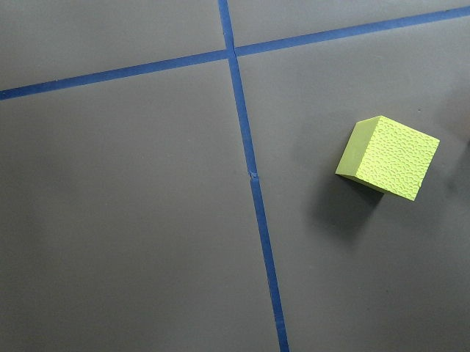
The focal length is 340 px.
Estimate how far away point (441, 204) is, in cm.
37.5
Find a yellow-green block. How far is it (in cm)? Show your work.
Location: (387, 155)
Edges: (349, 140), (425, 172)
Size in pixels = √((425 − 349)² + (172 − 140)²) = 82 px
Physical size ≈ 8.0 cm
Distance = focal length × physical size ÷ size in pixels = 340 × 8.0 ÷ 82 = 33.2 cm
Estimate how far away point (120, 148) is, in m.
0.37
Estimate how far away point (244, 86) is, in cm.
36.7
